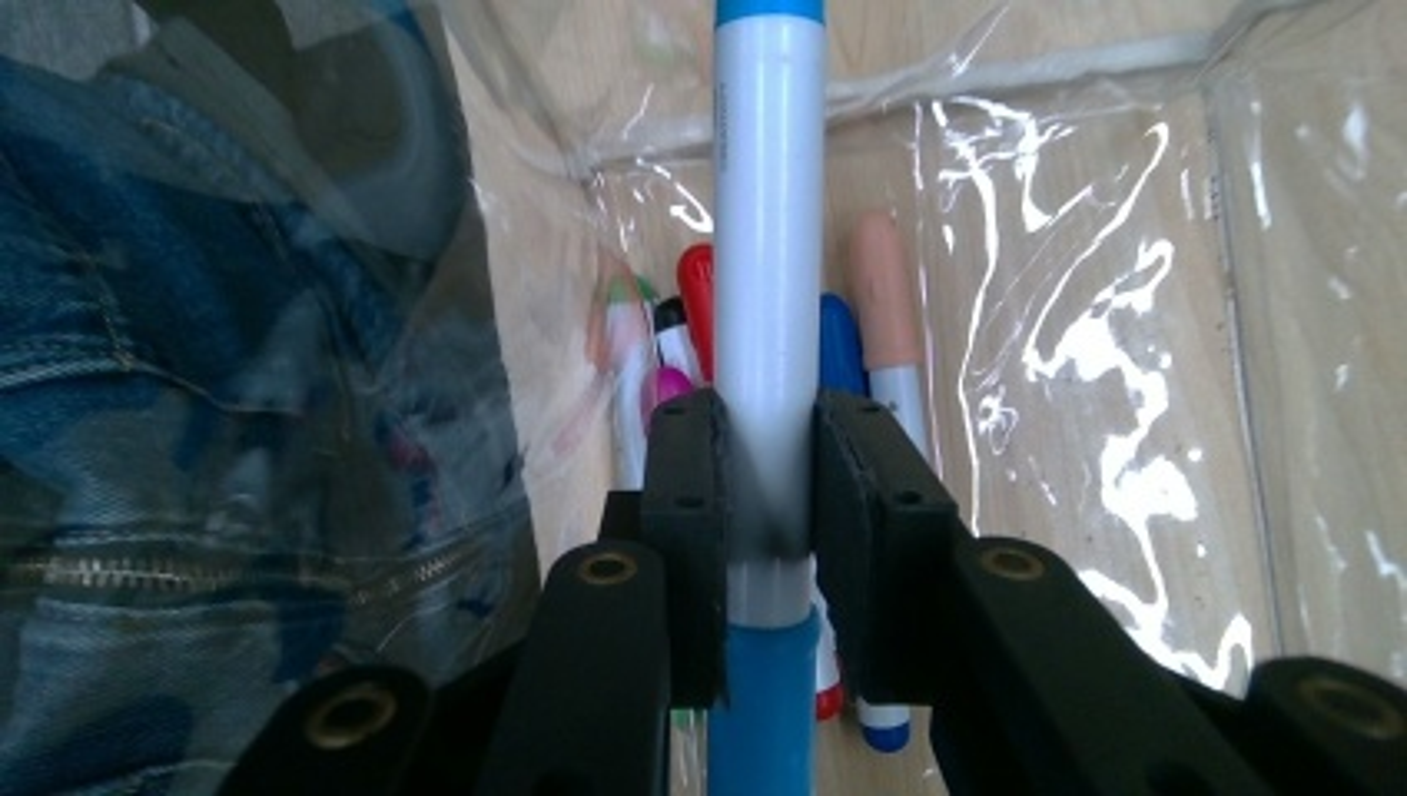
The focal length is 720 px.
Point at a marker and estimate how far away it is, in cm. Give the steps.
Position in the image: (778, 366)
Endpoints: (721, 397), (814, 398)
Size in pixels = √((814 - 721)² + (398 - 397)²) = 93 px
True size ≈ 1.4 cm
Depth = focal length × true size / size in pixels = 720 × 1.4 / 93 = 10.8 cm
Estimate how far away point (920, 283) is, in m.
0.223
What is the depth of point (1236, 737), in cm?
6.0
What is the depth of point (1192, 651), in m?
0.219
